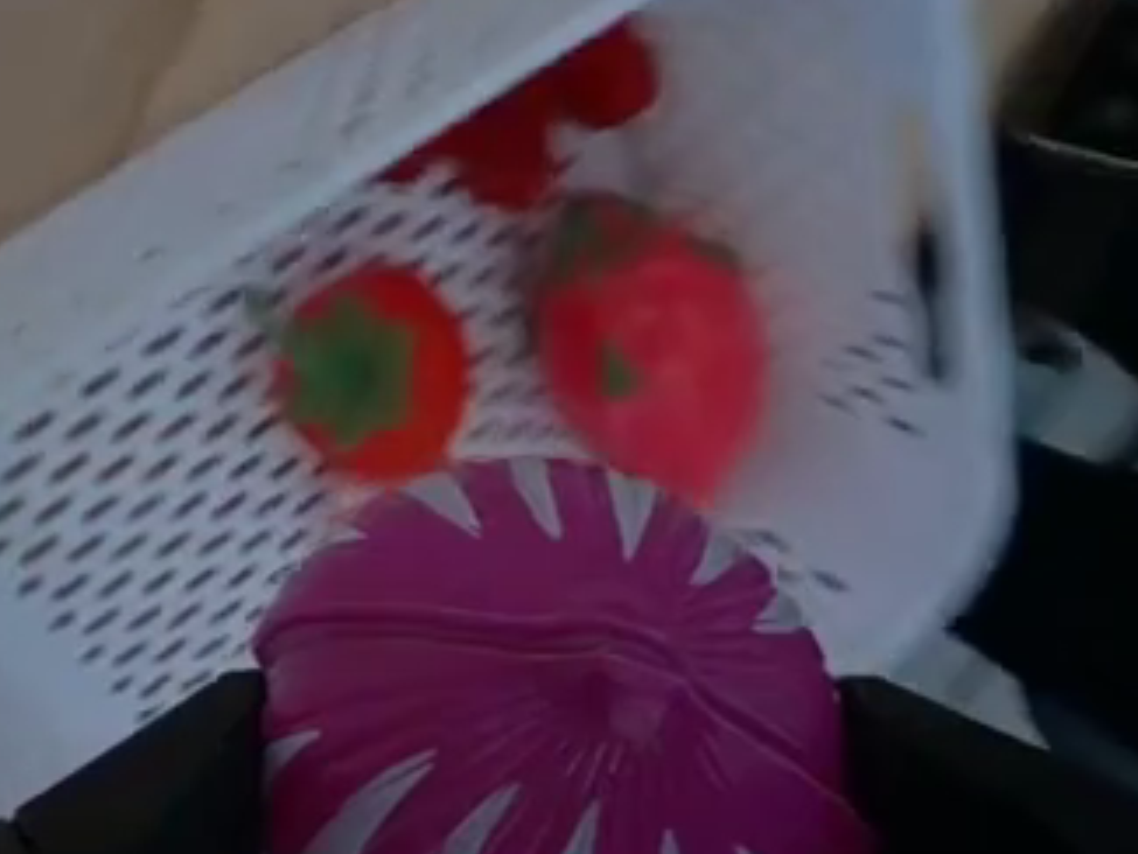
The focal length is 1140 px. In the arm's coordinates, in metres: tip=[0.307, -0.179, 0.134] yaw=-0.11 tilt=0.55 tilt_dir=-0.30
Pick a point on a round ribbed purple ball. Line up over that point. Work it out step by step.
Round ribbed purple ball: at (554, 778)
Going straight down, the gripper lands at: (553, 736)
Offset right in the picture ≈ -0.012 m
Offset up in the picture ≈ 0.010 m (as if seen from straight overhead; perspective puts the point's pixel below the landing spot)
Picture right, in the arm's axes = (cos(yaw), sin(yaw)) = (cos(-0.11), sin(-0.11)) = (0.994, -0.110)
Picture up, in the arm's axes = (-sin(yaw), cos(yaw)) = (0.110, 0.994)
Move = offset right × picture right + offset up × picture up = -0.012 × (0.994, -0.110) + 0.010 × (0.110, 0.994) = (-0.011, 0.011) m
Target = tip + move = (0.307, -0.179) + (-0.011, 0.011) = (0.296, -0.168) m
Length of the move = √((-0.011)² + 0.011²) = 0.016 m
Lined up already (within 0.02 m)? 0.016 < 0.02, so yes
